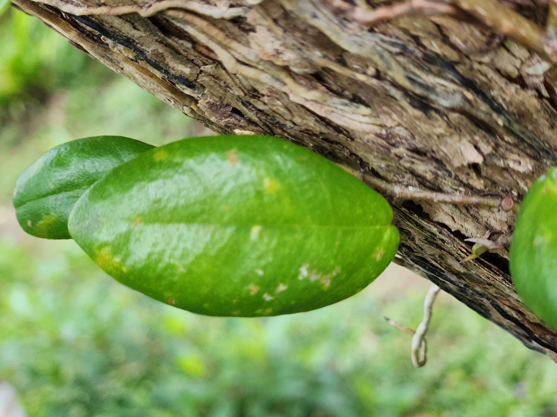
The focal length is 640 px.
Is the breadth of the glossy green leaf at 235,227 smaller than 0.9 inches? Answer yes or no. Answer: no
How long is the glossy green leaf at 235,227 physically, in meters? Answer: around 0.068 meters
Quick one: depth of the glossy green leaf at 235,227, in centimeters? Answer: About 13.1 centimeters from the camera.
